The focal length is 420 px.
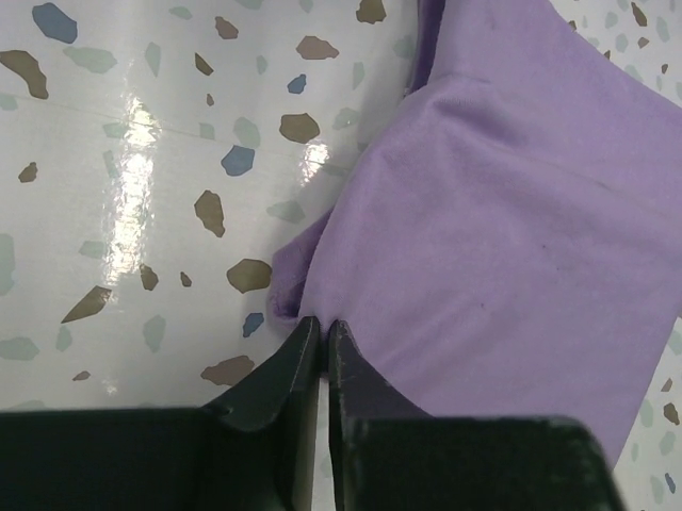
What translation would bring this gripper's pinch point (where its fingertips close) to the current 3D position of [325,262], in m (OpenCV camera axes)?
(0.000, -0.023, 0.006)

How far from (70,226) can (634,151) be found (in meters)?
0.295

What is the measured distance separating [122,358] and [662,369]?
334 mm

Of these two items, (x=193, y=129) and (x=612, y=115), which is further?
(x=612, y=115)

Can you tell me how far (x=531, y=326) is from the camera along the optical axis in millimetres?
211

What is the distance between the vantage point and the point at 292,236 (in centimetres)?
18.6

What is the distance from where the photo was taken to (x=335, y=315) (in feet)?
0.512

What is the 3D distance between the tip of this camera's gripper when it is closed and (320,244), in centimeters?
3.1

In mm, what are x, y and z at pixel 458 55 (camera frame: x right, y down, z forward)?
(50, -92, 186)

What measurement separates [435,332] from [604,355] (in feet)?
0.378

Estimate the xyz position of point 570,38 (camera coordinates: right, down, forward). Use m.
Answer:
(0.124, -0.123, 0.229)

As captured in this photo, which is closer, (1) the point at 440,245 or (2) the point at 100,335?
(2) the point at 100,335

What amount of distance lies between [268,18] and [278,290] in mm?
123

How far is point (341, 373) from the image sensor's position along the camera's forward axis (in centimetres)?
9.4

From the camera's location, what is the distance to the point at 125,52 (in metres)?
0.162

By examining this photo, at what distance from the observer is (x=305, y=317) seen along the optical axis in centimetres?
14.4

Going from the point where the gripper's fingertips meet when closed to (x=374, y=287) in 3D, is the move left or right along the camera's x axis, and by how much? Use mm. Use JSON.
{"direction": "right", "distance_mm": 19}

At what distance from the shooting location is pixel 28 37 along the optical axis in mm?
150

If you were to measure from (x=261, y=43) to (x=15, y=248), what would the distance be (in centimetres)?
12.8

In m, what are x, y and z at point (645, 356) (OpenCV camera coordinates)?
(0.175, 0.057, 0.242)

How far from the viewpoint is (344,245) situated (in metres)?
0.158

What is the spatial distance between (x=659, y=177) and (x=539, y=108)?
0.324 ft

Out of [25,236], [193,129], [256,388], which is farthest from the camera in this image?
[193,129]

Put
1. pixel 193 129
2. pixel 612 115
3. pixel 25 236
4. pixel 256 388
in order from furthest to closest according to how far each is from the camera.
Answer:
pixel 612 115 > pixel 193 129 > pixel 25 236 > pixel 256 388

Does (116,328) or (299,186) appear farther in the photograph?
(299,186)

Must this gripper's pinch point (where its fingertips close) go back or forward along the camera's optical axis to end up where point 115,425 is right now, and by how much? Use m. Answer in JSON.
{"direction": "back", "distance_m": 0.116}

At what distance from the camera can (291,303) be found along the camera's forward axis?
0.178m
